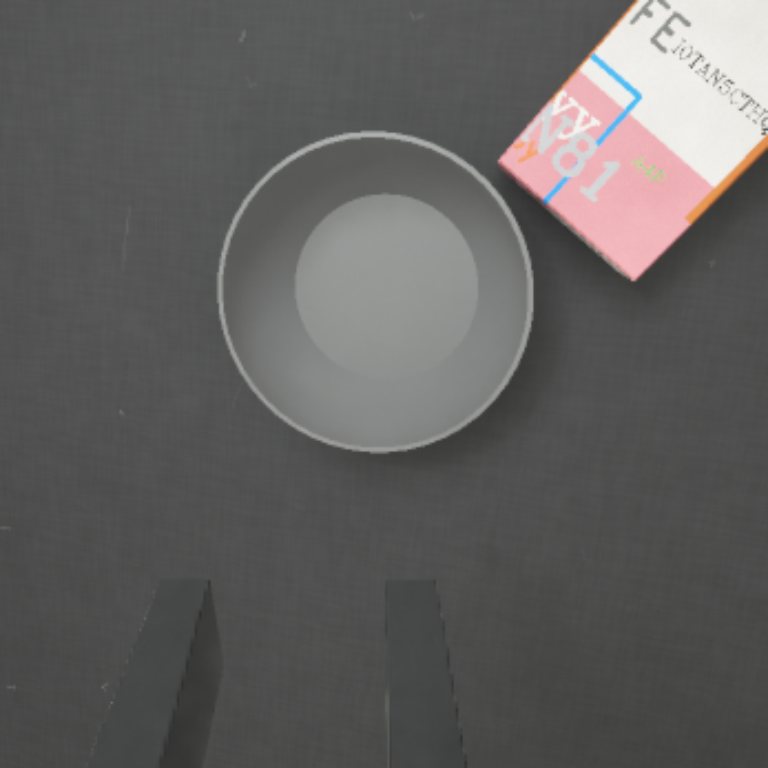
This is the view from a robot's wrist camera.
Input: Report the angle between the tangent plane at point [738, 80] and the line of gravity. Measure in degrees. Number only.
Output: 90
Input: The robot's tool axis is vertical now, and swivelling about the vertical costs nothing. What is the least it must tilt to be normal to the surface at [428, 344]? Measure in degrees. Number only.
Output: 0
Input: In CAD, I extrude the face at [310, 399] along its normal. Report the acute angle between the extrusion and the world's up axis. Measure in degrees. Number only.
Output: 63
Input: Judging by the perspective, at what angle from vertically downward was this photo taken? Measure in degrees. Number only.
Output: 17
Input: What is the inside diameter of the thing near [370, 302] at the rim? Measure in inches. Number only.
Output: 4
